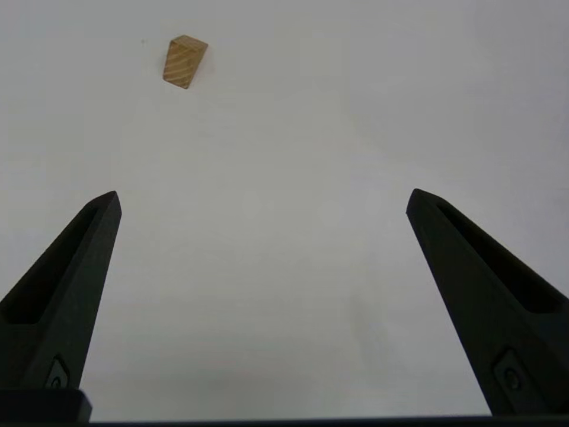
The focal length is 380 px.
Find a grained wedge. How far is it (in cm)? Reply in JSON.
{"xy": [185, 61], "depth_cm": 32.5}
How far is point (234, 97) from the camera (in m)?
0.34
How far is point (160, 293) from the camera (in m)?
0.31
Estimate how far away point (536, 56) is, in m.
0.36
